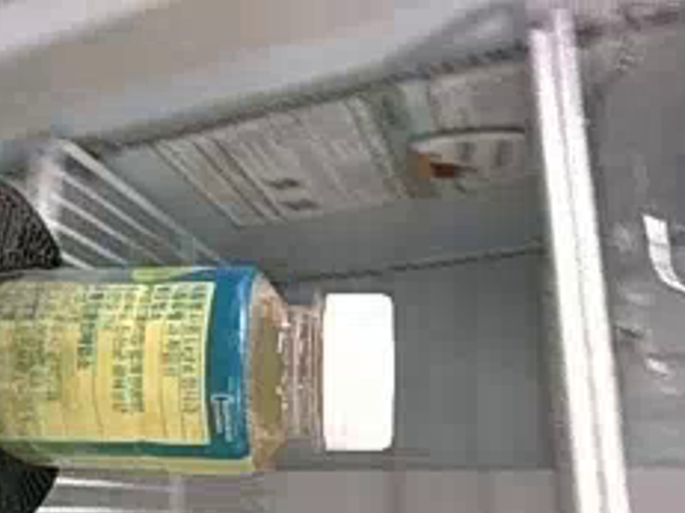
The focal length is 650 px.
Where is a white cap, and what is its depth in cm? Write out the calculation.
Location: (360, 327)
Edge pixels: (358, 295), (358, 449)
Size in the image = 449 - 295 = 154 px
Physical size ≈ 3.8 cm
Distance from the camera = focal length × physical size / size in the image = 650 × 3.8 / 154 = 16.0 cm
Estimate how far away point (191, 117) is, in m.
0.391
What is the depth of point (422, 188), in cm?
46.9
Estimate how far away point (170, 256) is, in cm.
52.6
